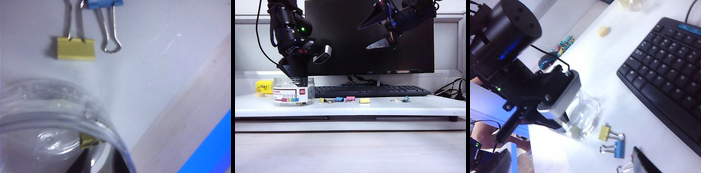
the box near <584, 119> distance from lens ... 14 in
